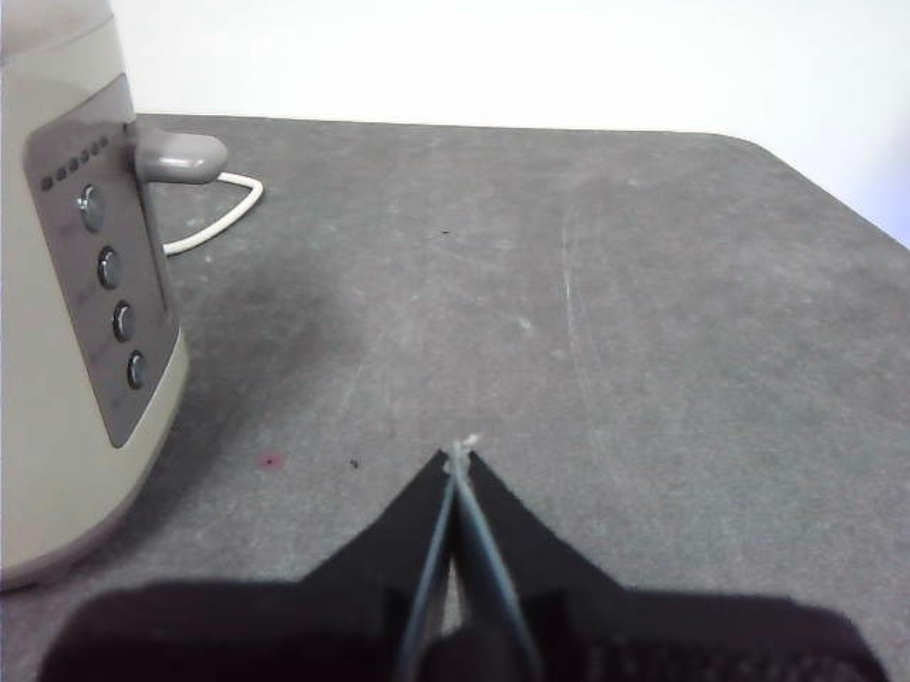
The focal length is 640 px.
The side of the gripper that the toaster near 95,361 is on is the left.
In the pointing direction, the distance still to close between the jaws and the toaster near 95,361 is 7.3 centimeters.
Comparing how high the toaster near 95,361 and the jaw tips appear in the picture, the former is higher.
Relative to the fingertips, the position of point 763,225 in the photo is higher.
